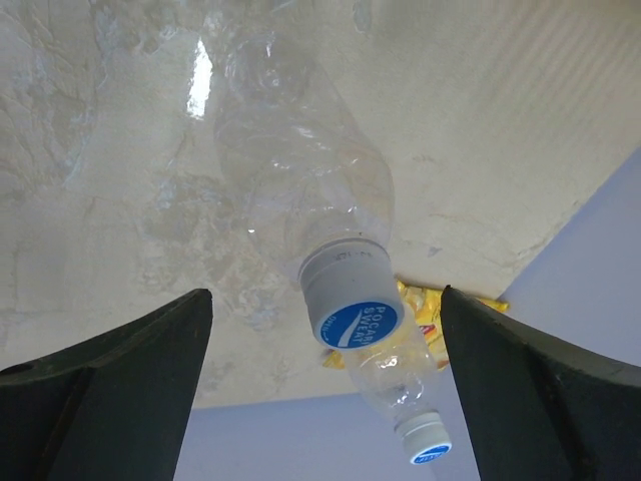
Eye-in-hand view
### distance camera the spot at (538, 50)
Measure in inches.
12.2 in from the camera.

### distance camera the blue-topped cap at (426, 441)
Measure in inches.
9.8 in from the camera.

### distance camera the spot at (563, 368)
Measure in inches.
2.9 in from the camera.

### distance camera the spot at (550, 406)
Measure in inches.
2.9 in from the camera.

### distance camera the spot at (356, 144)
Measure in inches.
12.8 in from the camera.

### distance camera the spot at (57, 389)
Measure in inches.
2.5 in from the camera.

